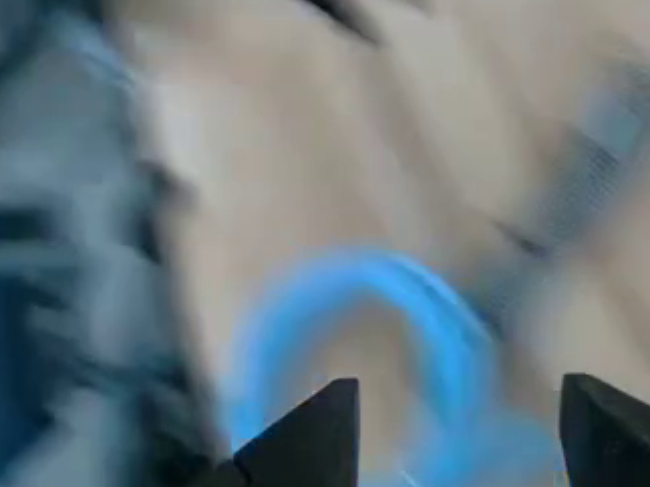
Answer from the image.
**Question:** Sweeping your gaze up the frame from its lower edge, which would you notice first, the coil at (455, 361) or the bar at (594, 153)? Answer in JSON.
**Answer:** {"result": "the coil"}

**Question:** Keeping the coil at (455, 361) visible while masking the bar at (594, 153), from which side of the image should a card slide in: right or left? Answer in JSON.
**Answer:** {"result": "right"}

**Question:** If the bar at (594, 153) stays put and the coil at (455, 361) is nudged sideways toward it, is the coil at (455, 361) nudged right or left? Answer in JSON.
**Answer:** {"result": "right"}

